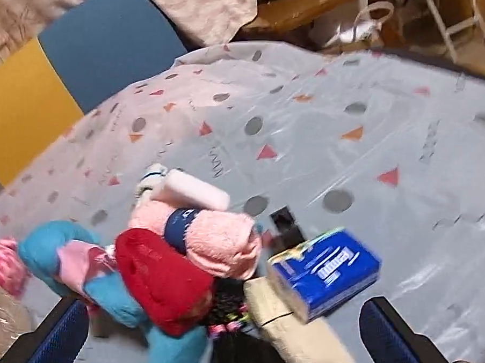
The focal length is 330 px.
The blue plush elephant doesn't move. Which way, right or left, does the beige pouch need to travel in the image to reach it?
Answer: left
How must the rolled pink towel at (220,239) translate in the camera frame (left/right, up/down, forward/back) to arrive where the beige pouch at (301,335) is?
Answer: 55mm right; 62mm down; 40mm back
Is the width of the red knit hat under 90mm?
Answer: yes
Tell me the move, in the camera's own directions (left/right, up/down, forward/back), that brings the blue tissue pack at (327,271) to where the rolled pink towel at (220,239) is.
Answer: 76mm left; 21mm up; 25mm forward
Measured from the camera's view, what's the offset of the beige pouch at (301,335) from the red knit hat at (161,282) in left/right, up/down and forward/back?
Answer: 97mm right; 33mm down; 24mm back
